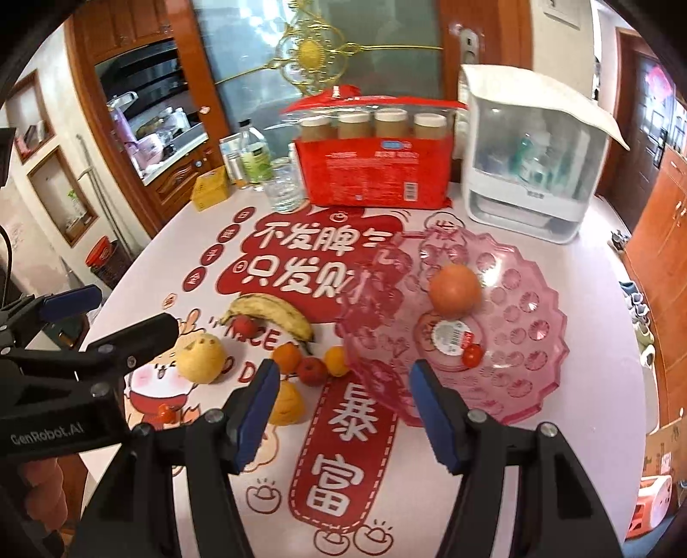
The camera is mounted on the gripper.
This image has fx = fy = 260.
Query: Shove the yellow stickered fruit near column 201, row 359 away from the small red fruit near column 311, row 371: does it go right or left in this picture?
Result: left
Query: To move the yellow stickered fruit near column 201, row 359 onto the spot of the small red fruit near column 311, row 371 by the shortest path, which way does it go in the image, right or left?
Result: right
